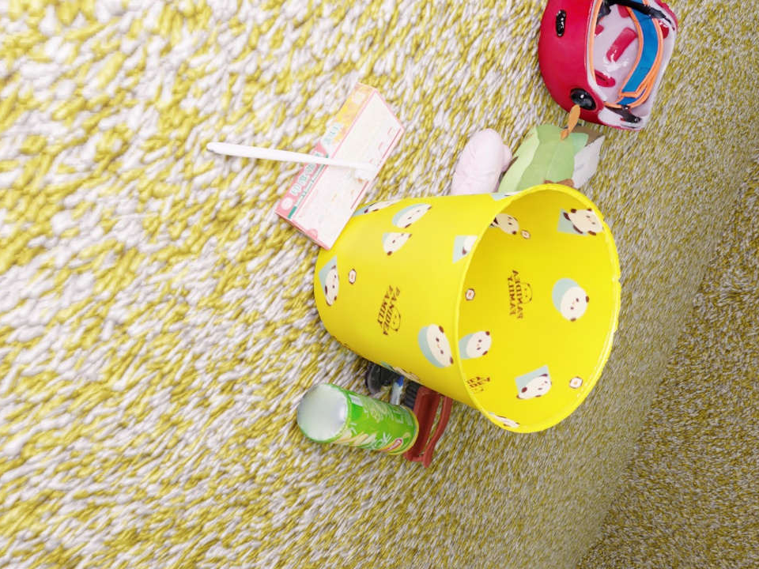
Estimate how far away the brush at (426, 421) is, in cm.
111.7
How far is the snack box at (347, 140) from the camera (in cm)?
73.5
